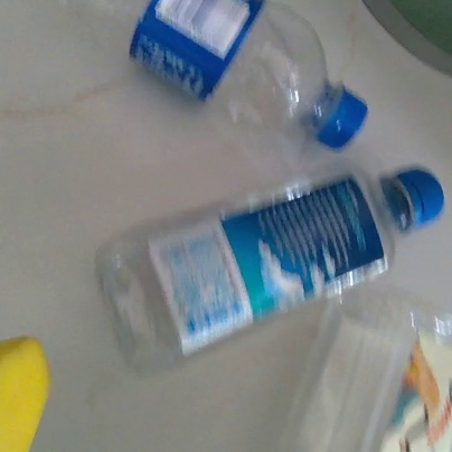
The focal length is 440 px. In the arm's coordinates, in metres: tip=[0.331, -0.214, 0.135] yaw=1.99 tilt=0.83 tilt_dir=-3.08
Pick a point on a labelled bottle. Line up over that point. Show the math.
Labelled bottle: pixel (189, 279)
Where the gripper would land: (197, 350)
Error right in the picture ≈ -0.005 m
Error up in the picture ≈ 0.025 m
Picture right, in the arm's axes = (cos(yaw), sin(yaw)) = (cos(1.99), sin(1.99)) = (-0.407, 0.913)
Picture up, in the arm's axes = (-sin(yaw), cos(yaw)) = (-0.913, -0.407)
Move = error right * picture right + error up * picture up = -0.005 * (-0.407, 0.913) + 0.025 * (-0.913, -0.407) = (-0.021, -0.015) m
Goal = tip + move = (0.331, -0.214) + (-0.021, -0.015) = (0.310, -0.229) m
Distance to move = sqrt((-0.021)^2 + (-0.015)^2) = 0.026 m
Already lined up (within 0.02 m)? 0.026 >= 0.02, so no
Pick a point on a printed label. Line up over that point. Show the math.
Printed label: pixel (203, 11)
Where the gripper would land: (197, 350)
Error right in the picture ≈ -0.006 m
Error up in the picture ≈ 0.134 m
Picture right, in the arm's axes = (cos(yaw), sin(yaw)) = (cos(1.99), sin(1.99)) = (-0.407, 0.913)
Picture up, in the arm's axes = (-sin(yaw), cos(yaw)) = (-0.913, -0.407)
Move = error right * picture right + error up * picture up = -0.006 * (-0.407, 0.913) + 0.134 * (-0.913, -0.407) = (-0.120, -0.060) m
Goal = tip + move = (0.331, -0.214) + (-0.120, -0.060) = (0.211, -0.274) m
Distance to move = sqrt((-0.120)^2 + (-0.060)^2) = 0.134 m
Already lined up (within 0.02 m)? 0.134 >= 0.02, so no
